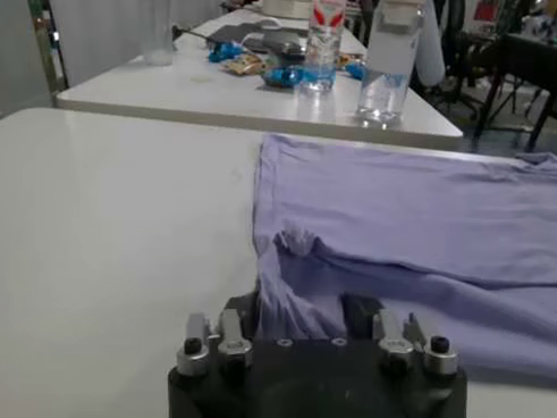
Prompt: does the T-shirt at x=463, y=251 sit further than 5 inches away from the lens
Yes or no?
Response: yes

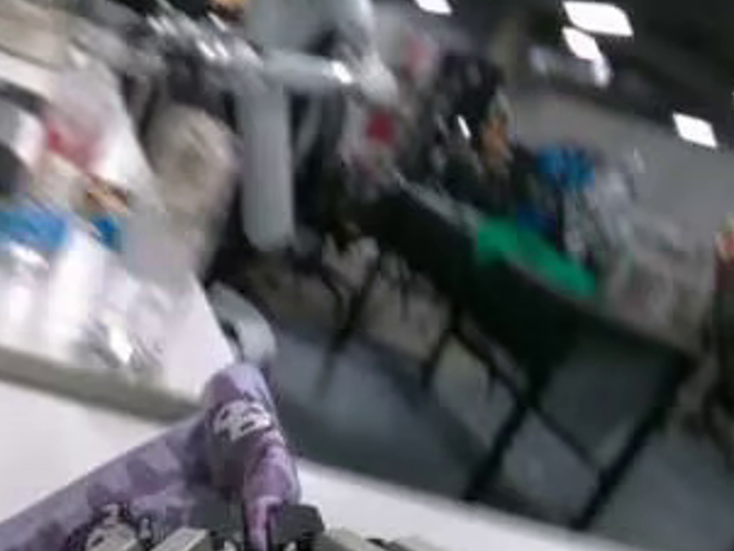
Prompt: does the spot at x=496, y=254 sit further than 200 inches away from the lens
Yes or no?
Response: no

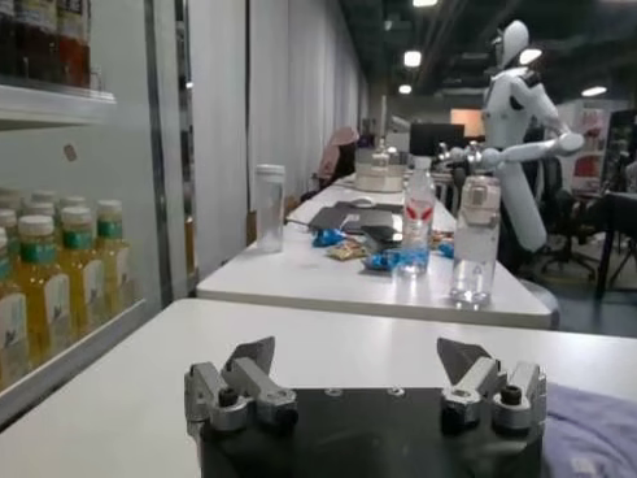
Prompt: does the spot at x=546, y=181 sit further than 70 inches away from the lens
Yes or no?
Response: yes

